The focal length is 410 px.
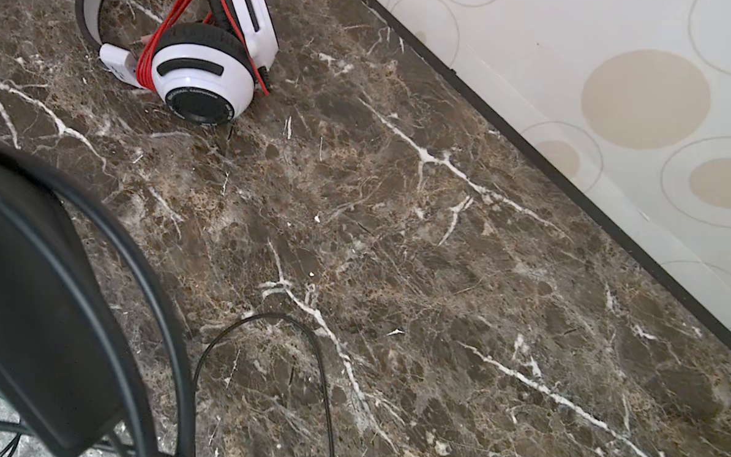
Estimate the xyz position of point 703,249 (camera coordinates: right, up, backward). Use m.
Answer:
(0.367, -0.024, -0.539)

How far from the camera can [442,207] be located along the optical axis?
48.7cm

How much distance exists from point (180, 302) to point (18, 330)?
0.974 feet

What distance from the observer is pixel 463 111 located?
1.751 ft

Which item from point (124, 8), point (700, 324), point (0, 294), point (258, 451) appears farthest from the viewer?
point (700, 324)

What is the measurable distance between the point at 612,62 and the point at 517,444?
0.37 metres

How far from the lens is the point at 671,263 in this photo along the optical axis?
0.57 meters

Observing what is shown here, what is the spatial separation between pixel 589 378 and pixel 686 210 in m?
0.20

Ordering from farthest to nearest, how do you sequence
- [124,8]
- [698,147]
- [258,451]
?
[698,147]
[124,8]
[258,451]

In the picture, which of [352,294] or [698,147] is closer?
[352,294]

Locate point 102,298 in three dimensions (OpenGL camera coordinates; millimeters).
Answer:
(-68, -17, -95)

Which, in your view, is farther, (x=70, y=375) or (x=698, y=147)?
(x=698, y=147)

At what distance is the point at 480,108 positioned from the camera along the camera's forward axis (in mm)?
551

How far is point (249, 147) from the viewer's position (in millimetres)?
436

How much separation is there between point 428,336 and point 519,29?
329 mm

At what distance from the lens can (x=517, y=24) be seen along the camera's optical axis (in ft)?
1.63

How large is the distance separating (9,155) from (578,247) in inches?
21.36

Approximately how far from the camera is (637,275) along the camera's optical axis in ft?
1.76

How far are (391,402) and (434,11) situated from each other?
43.2cm

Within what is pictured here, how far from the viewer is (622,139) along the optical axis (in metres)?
0.51

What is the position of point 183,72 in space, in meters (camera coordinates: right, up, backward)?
(-0.162, 0.130, -0.347)

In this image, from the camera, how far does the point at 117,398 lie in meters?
0.11

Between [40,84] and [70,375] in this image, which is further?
[40,84]
